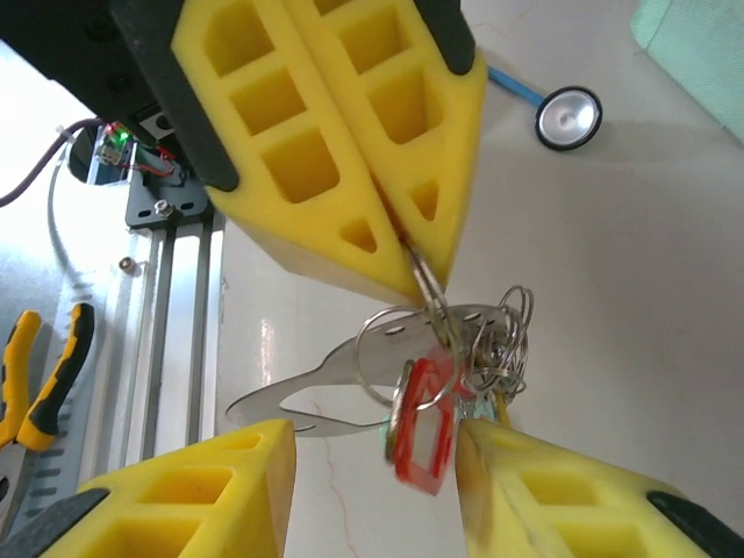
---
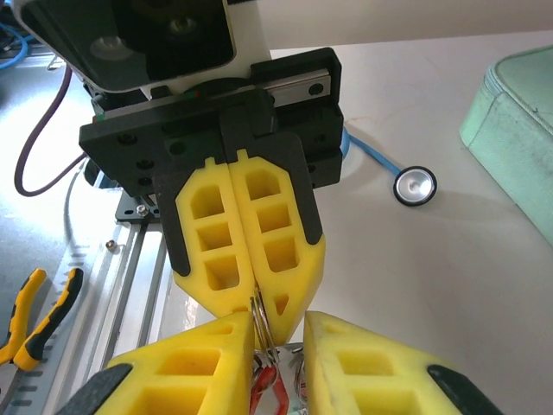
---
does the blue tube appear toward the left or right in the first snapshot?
right

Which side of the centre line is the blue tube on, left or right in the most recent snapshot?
left

